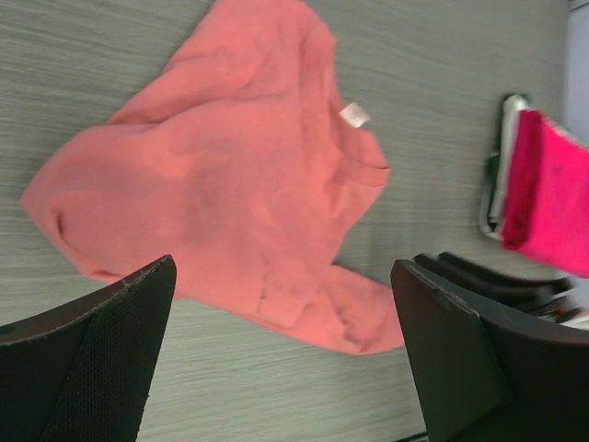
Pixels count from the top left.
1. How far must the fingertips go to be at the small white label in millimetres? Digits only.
295
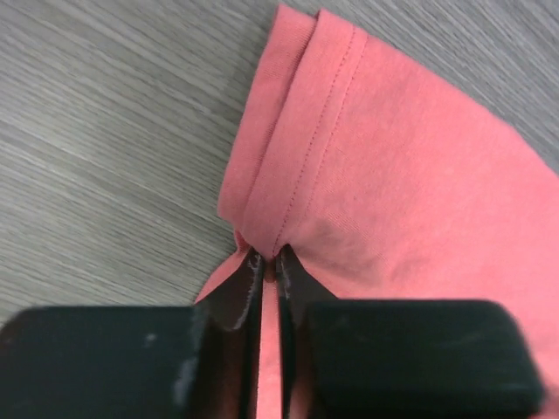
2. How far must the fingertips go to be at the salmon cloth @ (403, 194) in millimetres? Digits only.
67
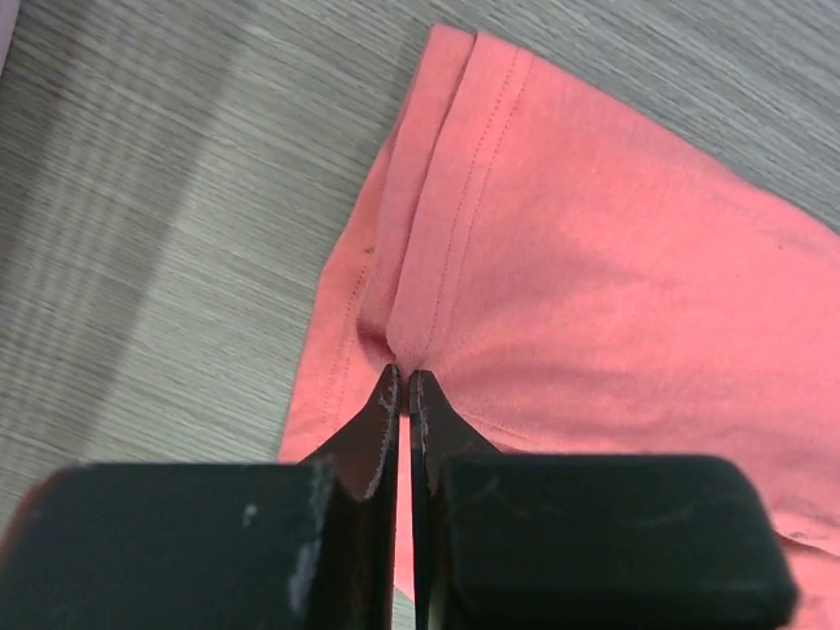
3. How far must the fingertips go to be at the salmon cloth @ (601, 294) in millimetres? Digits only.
92
